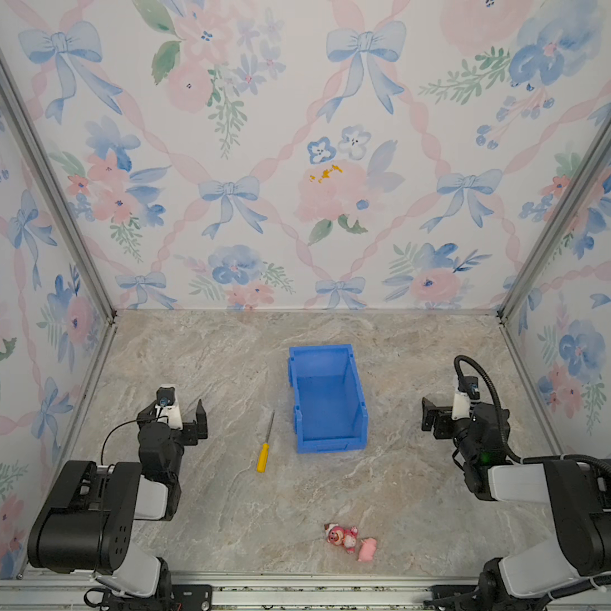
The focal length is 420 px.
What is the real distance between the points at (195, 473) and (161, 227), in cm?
60.8
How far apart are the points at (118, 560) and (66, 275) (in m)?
0.80
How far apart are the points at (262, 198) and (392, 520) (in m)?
0.78
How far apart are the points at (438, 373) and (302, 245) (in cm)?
48.9
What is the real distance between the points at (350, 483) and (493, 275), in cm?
71.3
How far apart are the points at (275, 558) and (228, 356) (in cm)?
52.0
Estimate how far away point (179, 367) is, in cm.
110.6
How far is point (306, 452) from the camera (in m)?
0.94
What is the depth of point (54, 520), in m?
0.47
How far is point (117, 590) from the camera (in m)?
0.58
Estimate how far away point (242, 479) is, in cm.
90.9
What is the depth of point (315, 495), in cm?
89.3
